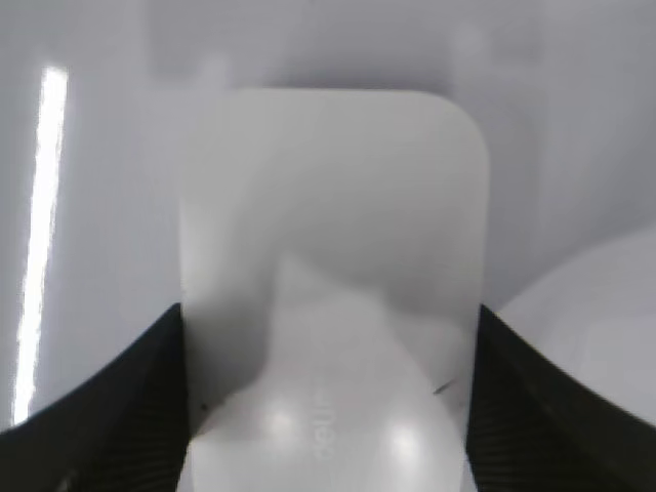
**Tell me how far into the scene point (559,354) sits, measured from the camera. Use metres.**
0.131 m

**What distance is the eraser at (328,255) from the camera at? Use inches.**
4.0 in

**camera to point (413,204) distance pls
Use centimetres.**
9.9 cm

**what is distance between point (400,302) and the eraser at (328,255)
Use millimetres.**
18 mm

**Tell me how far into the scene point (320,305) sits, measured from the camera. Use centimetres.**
10.4 cm

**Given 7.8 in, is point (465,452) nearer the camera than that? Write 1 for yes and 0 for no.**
1

